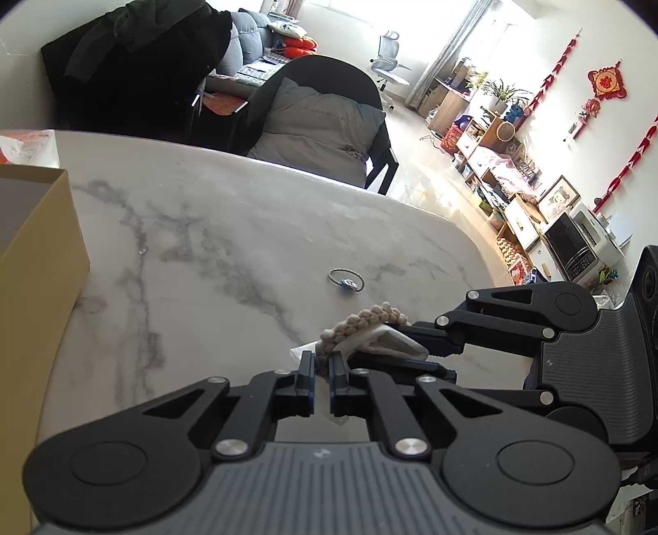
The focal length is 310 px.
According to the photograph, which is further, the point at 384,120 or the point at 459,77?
the point at 459,77

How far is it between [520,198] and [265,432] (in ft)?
8.770

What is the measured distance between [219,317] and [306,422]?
12.1 centimetres

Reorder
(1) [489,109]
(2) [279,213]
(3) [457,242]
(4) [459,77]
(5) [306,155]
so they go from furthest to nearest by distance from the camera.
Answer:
(4) [459,77] → (1) [489,109] → (5) [306,155] → (3) [457,242] → (2) [279,213]

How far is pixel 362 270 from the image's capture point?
36.6 cm

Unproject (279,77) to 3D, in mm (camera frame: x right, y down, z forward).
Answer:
(-142, -701, 853)

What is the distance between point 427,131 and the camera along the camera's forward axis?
3626 millimetres

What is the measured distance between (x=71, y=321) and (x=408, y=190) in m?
2.343

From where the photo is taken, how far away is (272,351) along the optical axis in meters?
0.265

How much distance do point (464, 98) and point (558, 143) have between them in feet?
5.638

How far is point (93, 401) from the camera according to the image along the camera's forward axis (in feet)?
0.585

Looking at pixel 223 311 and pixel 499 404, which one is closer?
pixel 499 404

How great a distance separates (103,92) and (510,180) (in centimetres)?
287.5

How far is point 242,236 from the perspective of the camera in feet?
1.098

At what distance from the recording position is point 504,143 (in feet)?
8.403

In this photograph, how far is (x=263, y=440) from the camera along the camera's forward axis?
0.066m

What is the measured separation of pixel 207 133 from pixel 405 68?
3.945 meters

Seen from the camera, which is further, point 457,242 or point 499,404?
point 457,242

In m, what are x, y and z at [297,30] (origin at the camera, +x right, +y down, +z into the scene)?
(-0.246, -2.621, 2.329)

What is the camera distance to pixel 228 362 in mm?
244

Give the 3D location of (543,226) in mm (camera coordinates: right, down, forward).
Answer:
(1672, -445, 1826)

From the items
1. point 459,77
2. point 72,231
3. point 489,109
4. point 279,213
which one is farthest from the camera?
point 459,77

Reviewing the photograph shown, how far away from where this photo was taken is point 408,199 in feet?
7.009
